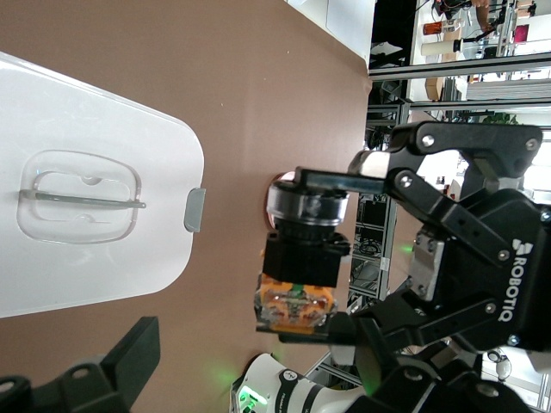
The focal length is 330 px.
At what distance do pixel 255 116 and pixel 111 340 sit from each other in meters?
0.555

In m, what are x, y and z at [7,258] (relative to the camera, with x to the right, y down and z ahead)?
(-0.250, 0.045, 0.305)

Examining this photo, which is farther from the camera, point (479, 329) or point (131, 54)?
point (131, 54)

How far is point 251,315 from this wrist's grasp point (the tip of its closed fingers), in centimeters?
77.5

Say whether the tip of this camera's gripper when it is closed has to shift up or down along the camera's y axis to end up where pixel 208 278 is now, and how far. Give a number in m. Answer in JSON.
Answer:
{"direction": "down", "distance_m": 0.090}

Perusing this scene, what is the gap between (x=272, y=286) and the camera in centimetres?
15.3

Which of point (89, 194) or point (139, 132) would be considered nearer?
point (89, 194)

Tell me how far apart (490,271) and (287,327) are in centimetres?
10.6

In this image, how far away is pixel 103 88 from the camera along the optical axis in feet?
1.643

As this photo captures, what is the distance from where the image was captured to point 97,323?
21.53 inches

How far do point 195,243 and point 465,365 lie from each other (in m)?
0.588

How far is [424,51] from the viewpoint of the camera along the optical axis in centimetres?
191.8

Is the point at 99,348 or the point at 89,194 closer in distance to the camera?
the point at 89,194

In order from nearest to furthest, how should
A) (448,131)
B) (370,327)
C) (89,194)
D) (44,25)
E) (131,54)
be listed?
1. (370,327)
2. (448,131)
3. (89,194)
4. (44,25)
5. (131,54)

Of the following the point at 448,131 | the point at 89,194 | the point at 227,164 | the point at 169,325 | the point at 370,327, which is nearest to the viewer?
the point at 370,327

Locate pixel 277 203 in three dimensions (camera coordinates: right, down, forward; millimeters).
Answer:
(0, -3, 154)

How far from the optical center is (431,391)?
0.098 metres

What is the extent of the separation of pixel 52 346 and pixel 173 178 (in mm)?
318

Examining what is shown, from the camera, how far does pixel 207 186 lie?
701 millimetres

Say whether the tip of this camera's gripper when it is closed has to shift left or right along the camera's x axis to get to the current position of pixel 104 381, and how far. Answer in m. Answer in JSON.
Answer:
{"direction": "left", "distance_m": 0.043}

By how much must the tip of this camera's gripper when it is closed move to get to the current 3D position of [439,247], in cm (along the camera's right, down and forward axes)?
(9.1, -4.4, 0.2)

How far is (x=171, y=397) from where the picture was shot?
70.5 centimetres

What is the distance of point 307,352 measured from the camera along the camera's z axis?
122.9 cm

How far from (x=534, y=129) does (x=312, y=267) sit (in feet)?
0.441

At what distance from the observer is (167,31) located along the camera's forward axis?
1.884 ft

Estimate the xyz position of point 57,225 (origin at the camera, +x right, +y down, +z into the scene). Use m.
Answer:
(-0.225, 0.016, 0.337)

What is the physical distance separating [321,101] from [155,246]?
0.785m
